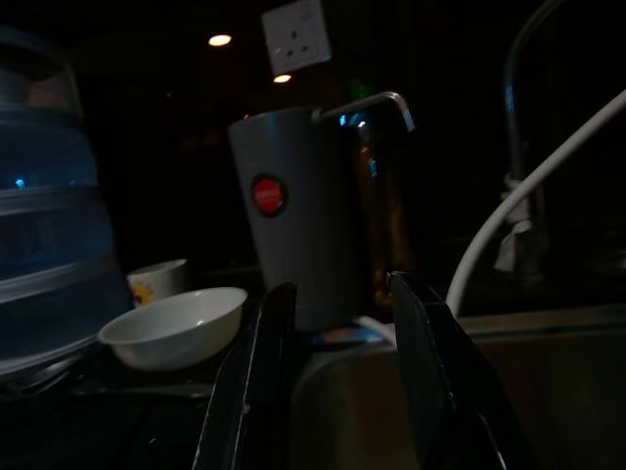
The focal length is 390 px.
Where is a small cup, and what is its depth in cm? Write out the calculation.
Location: (153, 283)
Edge pixels: (131, 289), (186, 273)
Apparent size = sqrt((186 - 131)^2 + (289 - 273)^2) = 57 px
Real size: about 7.9 cm
Distance = focal length * real size / apparent size = 390 * 7.9 / 57 = 54.1 cm
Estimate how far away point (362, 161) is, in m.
0.463
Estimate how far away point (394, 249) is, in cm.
47.6
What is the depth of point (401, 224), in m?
0.477
